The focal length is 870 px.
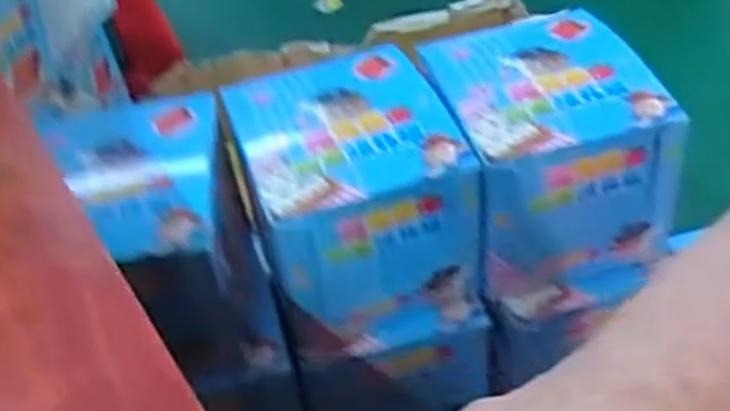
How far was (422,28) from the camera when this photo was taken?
1130mm

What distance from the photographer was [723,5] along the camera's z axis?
1.664 meters

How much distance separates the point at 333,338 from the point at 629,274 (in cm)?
22.9

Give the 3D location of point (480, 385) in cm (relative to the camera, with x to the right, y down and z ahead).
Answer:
(9.1, 14.2, 68.3)

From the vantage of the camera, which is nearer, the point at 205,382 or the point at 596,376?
the point at 596,376

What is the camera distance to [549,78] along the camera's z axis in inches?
24.70

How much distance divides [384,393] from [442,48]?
0.275 m

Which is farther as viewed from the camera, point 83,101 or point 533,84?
point 83,101

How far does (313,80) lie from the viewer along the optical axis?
0.657 meters

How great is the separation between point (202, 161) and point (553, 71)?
262 millimetres

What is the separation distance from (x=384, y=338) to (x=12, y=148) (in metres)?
0.343

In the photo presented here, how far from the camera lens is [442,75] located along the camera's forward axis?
0.647 meters

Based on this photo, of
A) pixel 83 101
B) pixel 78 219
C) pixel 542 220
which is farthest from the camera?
pixel 83 101

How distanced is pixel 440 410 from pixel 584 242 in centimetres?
18.3

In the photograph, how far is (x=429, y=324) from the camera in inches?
25.46

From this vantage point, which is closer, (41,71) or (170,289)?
(170,289)

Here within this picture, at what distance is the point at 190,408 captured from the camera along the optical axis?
26.6cm

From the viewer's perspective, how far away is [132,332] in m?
0.294

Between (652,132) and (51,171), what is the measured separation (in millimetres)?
398

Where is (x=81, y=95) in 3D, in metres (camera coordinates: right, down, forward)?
(-0.320, -0.124, 0.978)

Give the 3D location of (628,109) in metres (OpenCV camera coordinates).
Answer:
(0.181, -0.066, 0.597)

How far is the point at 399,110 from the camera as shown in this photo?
1.992ft

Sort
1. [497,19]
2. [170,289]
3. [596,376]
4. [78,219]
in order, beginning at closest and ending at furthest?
[596,376] → [78,219] → [170,289] → [497,19]
